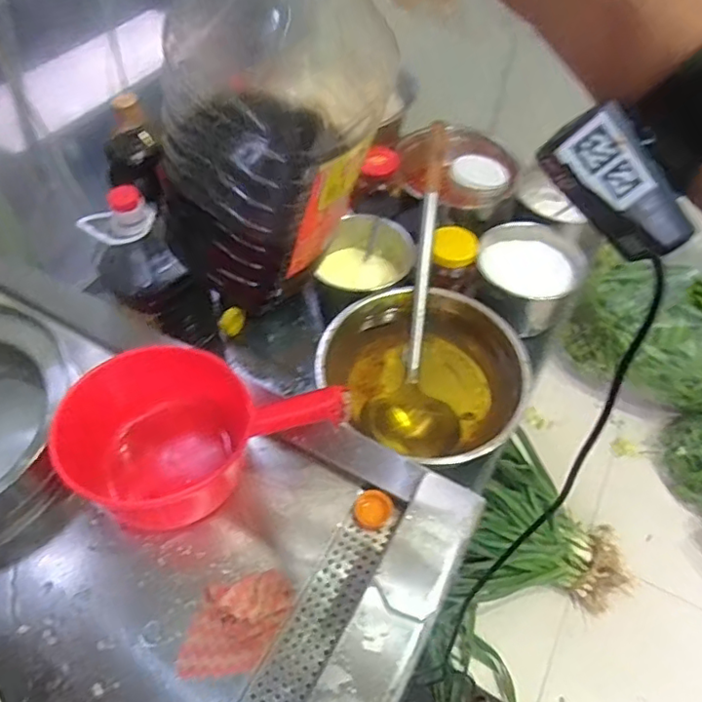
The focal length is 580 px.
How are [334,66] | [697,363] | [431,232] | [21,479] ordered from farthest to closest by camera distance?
[697,363] > [431,232] > [21,479] > [334,66]

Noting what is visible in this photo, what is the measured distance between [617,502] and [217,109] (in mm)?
1487

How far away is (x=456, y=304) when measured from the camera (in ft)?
2.712

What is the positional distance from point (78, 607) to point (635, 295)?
4.856 ft

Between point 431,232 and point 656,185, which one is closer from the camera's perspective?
point 656,185

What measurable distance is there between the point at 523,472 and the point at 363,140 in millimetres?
1140

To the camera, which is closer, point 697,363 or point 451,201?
point 451,201

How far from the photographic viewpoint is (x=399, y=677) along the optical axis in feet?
1.743

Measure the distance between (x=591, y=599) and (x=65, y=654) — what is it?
1.179 metres

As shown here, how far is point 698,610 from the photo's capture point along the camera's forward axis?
4.488 feet

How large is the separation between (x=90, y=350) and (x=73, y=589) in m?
0.308

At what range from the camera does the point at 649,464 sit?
1564mm

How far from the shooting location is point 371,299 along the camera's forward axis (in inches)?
32.93

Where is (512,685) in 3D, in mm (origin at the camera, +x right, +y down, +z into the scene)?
(352, 730, 1271)

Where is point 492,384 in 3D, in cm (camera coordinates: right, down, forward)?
(20.3, 4.8, 83.3)

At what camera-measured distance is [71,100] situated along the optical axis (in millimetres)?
1310

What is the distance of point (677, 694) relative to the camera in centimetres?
128.1

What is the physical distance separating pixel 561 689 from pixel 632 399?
82.6cm

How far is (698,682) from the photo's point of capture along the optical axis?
1.291m

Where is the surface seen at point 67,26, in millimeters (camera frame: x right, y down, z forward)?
(-586, -671, 1207)

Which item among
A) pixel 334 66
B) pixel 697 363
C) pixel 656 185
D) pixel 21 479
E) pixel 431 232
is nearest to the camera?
pixel 656 185

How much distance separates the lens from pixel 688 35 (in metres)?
0.227

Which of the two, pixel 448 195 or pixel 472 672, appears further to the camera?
pixel 472 672
